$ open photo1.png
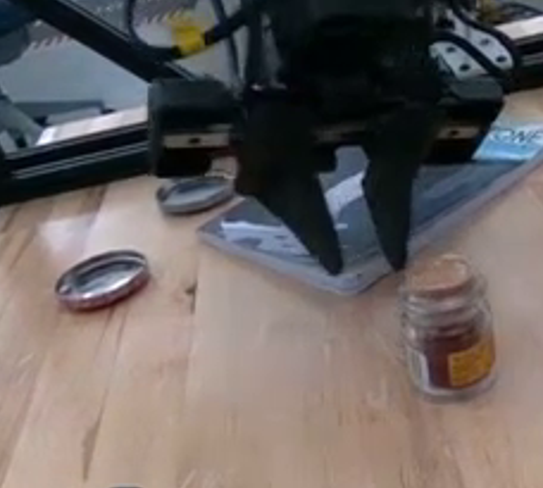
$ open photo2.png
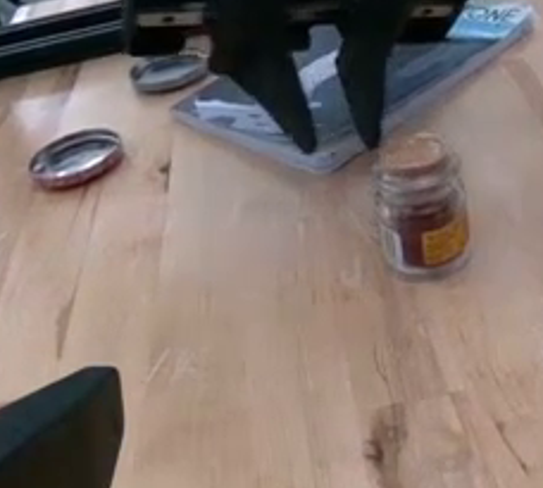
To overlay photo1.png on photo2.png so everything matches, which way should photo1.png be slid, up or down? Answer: Up
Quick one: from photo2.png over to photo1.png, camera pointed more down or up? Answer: Up
